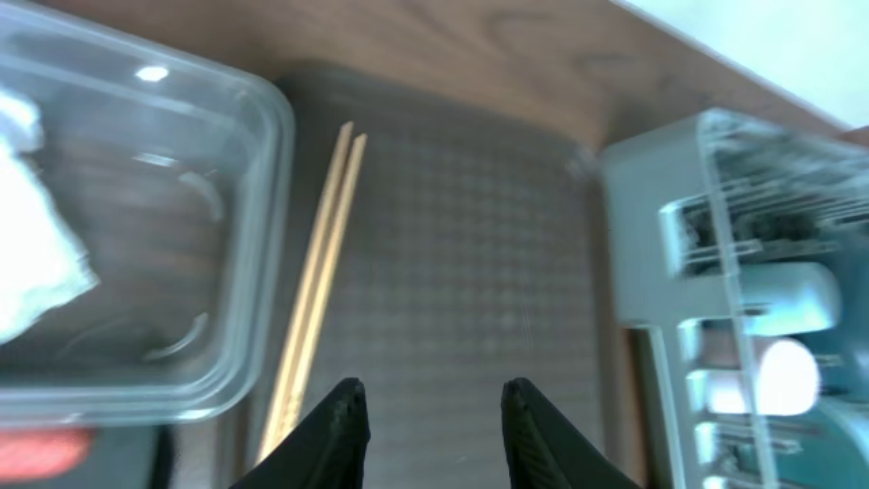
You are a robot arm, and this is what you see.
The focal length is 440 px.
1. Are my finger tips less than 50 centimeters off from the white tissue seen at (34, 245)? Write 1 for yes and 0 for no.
1
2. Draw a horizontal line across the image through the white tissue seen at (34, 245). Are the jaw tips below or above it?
below
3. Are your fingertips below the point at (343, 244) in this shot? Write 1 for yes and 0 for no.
1
